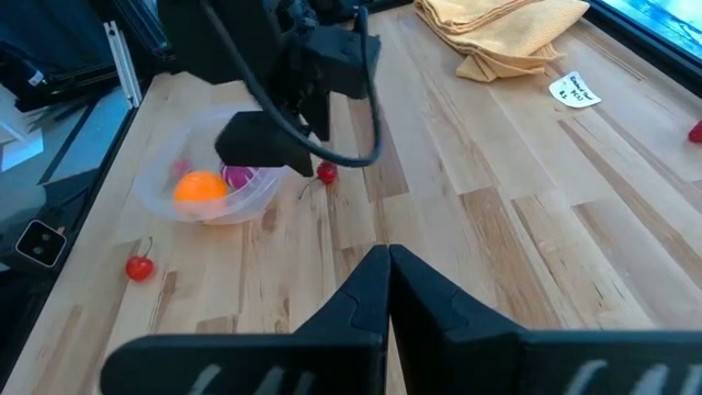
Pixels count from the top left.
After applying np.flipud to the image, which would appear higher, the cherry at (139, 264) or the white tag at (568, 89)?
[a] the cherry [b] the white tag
[a]
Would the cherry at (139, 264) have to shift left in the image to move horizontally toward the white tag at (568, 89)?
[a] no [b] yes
[a]
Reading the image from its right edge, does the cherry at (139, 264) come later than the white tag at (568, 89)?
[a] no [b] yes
[b]
